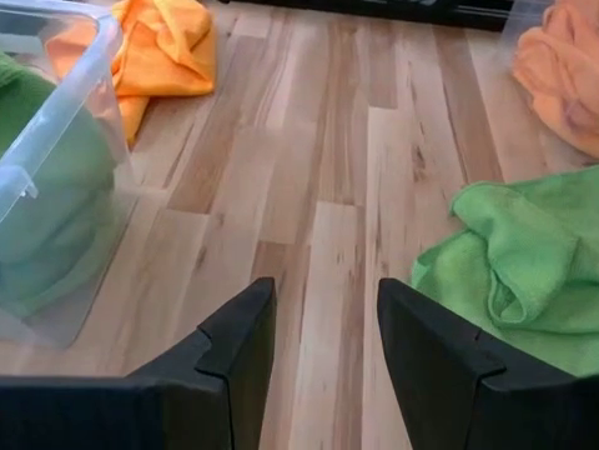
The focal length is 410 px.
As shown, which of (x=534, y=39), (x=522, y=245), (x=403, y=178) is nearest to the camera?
(x=522, y=245)

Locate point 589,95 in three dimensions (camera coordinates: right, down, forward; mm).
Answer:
(266, -118, 370)

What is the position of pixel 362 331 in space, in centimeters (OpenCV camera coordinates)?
(4.5, 7.7, 29.1)

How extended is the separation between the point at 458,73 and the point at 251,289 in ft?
1.620

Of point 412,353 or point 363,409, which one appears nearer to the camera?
point 412,353

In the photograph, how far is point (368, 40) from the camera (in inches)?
20.86

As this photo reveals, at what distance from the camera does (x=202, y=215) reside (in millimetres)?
343

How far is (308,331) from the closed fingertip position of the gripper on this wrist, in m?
0.187

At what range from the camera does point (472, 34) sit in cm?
55.5

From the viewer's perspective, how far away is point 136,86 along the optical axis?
0.398 meters

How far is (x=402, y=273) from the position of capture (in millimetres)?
323

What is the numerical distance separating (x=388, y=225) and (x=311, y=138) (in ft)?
0.410

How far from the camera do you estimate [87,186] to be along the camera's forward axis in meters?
0.260

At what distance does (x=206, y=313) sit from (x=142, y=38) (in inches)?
13.19

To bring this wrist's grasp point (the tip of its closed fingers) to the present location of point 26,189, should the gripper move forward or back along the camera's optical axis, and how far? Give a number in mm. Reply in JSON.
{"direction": "forward", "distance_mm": 64}

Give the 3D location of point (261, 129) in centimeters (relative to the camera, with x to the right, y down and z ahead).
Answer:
(-3.9, -9.7, 41.3)

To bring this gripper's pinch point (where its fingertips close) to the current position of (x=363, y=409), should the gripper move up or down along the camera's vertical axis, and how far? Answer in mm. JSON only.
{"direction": "down", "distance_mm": 99}

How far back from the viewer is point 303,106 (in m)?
0.438

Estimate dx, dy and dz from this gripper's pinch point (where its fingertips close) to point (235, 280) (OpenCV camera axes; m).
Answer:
(-0.058, 0.022, 0.199)

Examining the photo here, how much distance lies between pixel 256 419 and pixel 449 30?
0.606 meters

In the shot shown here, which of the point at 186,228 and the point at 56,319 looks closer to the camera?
the point at 56,319

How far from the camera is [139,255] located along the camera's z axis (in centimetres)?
31.5

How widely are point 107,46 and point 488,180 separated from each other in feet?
1.109

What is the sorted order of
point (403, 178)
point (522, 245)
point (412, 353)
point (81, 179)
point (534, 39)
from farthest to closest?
1. point (534, 39)
2. point (403, 178)
3. point (522, 245)
4. point (81, 179)
5. point (412, 353)

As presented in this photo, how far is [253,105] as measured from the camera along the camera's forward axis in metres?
0.434

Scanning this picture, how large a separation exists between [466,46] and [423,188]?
0.274 metres
